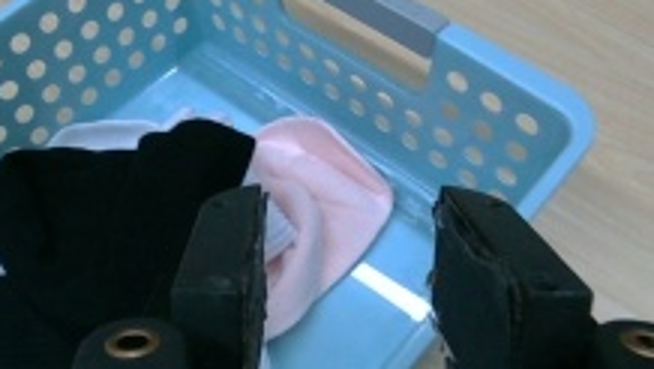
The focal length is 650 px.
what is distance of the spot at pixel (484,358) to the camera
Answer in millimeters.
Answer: 83
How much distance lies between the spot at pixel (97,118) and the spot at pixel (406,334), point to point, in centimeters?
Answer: 18.2
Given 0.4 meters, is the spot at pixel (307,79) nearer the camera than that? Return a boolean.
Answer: True
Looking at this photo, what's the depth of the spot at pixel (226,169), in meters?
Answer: 0.229
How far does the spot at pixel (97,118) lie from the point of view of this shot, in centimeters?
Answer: 32.0
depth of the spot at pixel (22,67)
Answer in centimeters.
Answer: 27.2
